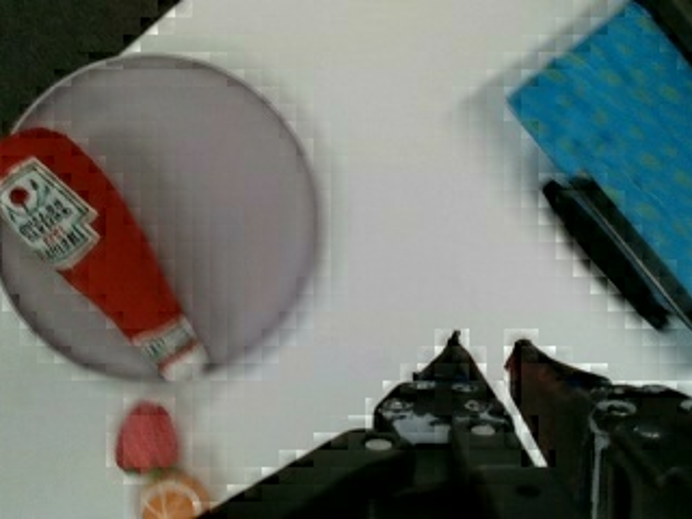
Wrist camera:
> From the camera's point of view, which is nearer: pixel 550,403 or pixel 217,223?
pixel 550,403
> Quick one: depth of pixel 217,301? (Unit: centimetres) Leave out the unit.
41.4
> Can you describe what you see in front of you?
Past my black gripper is a white surface with a red bottle on a round plate, a strawberry-like item and an orange slice near it, and a blue patterned object with a black item beside it.
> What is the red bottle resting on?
A round plate
> Could you estimate how far the point at 677,184 is from the camera? (Unit: centimetres) Leave out the unit.
39.8
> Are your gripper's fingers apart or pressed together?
Apart
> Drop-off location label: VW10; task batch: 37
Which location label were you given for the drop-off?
The drop-off location label is VW10.
